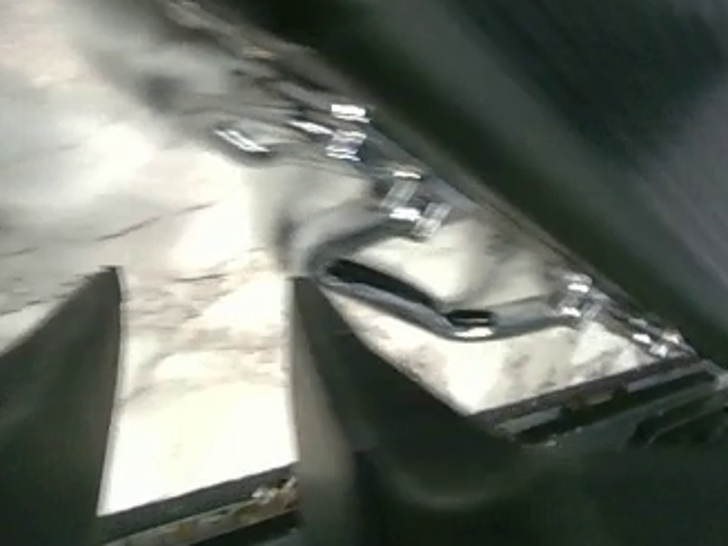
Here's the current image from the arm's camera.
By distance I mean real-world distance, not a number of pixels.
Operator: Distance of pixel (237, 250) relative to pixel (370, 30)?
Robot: 0.105 m
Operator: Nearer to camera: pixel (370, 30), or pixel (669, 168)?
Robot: Pixel (370, 30)
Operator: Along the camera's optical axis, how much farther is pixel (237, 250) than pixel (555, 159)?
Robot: 0.052 m
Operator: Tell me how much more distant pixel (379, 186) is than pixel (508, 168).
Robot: 0.040 m
